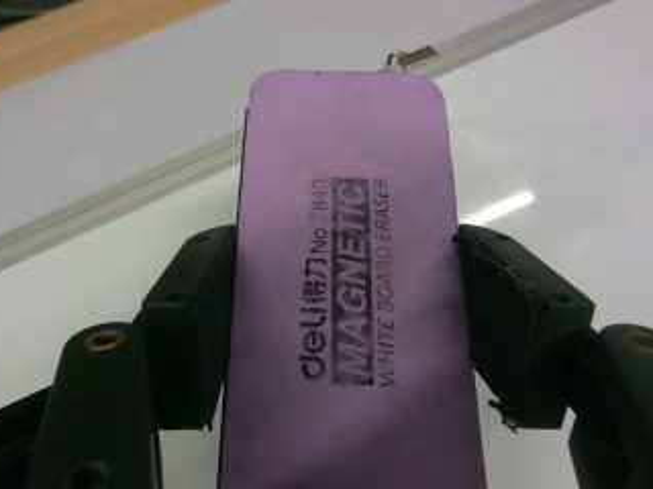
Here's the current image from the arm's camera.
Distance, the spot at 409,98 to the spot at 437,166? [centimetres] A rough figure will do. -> 2 cm
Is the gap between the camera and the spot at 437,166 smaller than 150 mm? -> yes
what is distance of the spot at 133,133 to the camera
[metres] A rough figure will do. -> 0.22 m
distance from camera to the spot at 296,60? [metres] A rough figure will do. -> 0.24 m
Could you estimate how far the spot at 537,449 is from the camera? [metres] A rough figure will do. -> 0.14 m
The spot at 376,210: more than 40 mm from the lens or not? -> yes
